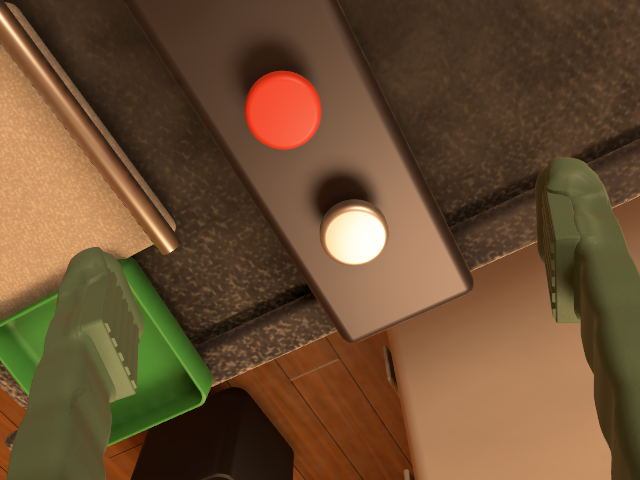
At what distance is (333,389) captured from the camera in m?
1.436

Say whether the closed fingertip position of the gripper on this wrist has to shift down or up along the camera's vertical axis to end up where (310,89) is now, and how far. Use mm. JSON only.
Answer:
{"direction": "up", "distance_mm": 87}

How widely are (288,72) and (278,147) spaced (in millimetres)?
43

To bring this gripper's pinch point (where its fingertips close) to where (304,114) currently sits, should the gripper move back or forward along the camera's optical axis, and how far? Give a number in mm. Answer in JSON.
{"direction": "forward", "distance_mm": 146}

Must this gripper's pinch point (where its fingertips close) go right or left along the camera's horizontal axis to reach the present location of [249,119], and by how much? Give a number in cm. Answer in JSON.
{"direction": "left", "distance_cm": 4.2}

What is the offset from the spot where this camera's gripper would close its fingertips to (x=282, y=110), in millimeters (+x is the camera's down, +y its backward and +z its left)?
(-76, -145, 24)

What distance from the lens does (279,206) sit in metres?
0.382

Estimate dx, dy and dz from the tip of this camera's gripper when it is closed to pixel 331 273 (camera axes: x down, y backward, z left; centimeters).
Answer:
(2.1, -22.9, -0.6)

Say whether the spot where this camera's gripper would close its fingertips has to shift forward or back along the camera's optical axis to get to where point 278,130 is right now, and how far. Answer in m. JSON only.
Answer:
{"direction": "forward", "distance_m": 0.150}

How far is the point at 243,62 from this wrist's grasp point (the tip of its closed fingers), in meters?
0.201

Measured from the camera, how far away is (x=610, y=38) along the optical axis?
368 mm

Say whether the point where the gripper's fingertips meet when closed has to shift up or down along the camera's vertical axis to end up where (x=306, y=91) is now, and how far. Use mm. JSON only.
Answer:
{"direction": "up", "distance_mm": 86}

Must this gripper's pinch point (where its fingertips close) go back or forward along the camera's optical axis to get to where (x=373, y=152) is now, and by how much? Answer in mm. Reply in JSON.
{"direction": "forward", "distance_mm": 188}

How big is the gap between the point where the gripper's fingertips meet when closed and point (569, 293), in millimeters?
71

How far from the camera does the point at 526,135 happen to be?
1.302ft

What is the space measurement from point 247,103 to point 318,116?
1.60 inches

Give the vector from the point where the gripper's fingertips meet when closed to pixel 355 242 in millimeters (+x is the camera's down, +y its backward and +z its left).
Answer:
(-1, -184, -20)

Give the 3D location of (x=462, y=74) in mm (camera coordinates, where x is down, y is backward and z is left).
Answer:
(-110, -377, -94)

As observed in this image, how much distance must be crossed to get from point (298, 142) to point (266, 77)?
0.040m

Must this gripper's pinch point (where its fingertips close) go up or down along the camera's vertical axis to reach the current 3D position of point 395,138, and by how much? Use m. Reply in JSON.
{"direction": "up", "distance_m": 0.067}
